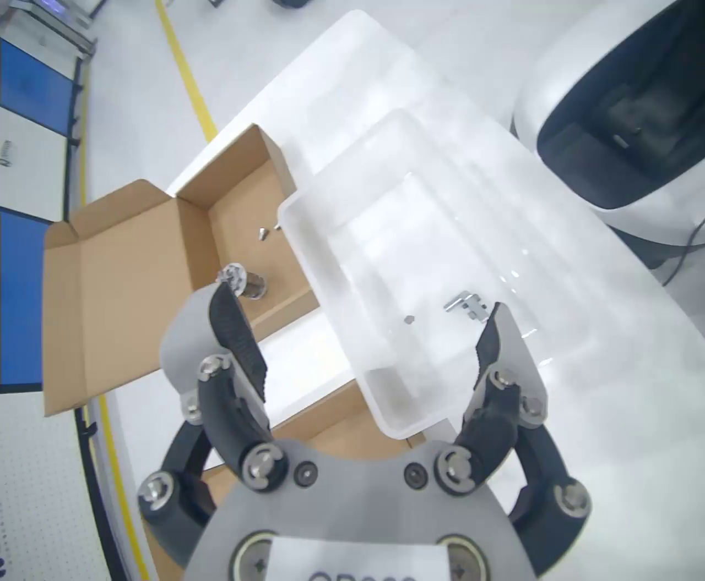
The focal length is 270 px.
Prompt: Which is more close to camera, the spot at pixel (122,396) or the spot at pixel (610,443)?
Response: The spot at pixel (610,443).

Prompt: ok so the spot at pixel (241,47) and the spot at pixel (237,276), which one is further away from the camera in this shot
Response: The spot at pixel (241,47).

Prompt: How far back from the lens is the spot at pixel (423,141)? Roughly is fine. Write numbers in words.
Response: Three hundred sixty-one millimetres.

